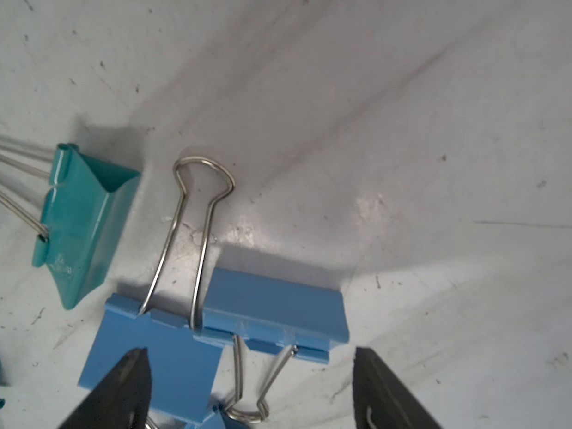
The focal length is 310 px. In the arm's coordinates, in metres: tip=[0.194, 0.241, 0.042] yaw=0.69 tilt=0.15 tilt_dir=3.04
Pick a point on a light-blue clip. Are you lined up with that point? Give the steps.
Light-blue clip: at (274, 309)
Going straight down, the gripper lands at: (257, 332)
Gap right in the image ≈ 0.006 m
Gap up in the image ≈ 0.007 m
Image right, in the arm's axes = (cos(yaw), sin(yaw)) = (cos(0.69), sin(0.69)) = (0.771, 0.637)
Image up, in the arm's axes = (-sin(yaw), cos(yaw)) = (-0.637, 0.771)
Move = gap right · image right + gap up · image up = 0.006 · (0.771, 0.637) + 0.007 · (-0.637, 0.771) = (0.000, 0.009) m
Target = tip + move = (0.194, 0.241) + (0.000, 0.009) = (0.194, 0.250) m
Distance to move = √(0.000² + 0.009²) = 0.009 m
Lined up (within 0.02 m)? 0.009 < 0.02, so yes
